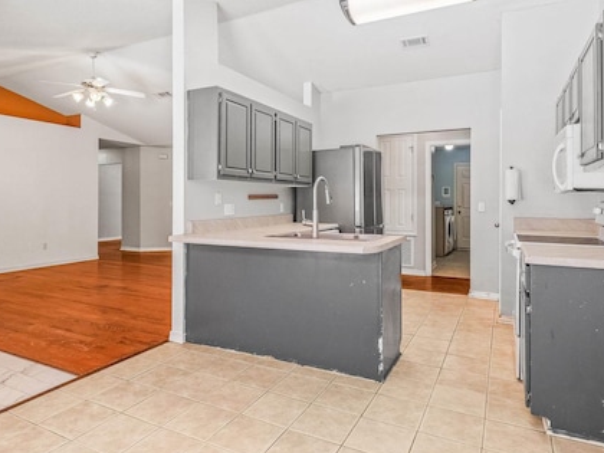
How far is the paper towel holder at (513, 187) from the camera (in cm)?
395.3
